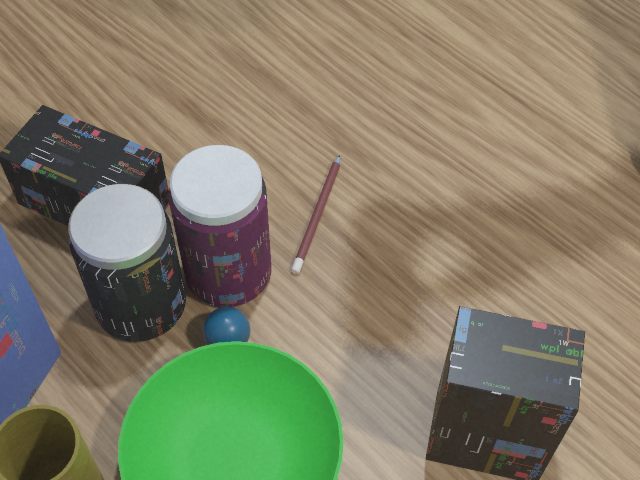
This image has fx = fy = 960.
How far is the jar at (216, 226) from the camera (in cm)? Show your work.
Physical size ≈ 8.0 cm
Edges: (176, 235), (267, 216)
Size in pixels = √((267 − 176)² + (235 − 216)²) = 93 px
Distance = focal length × physical size ÷ size in pixels = 960 × 8.0 ÷ 93 = 82.6 cm
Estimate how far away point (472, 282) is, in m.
0.912
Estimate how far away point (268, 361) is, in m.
0.828
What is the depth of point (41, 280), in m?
0.910
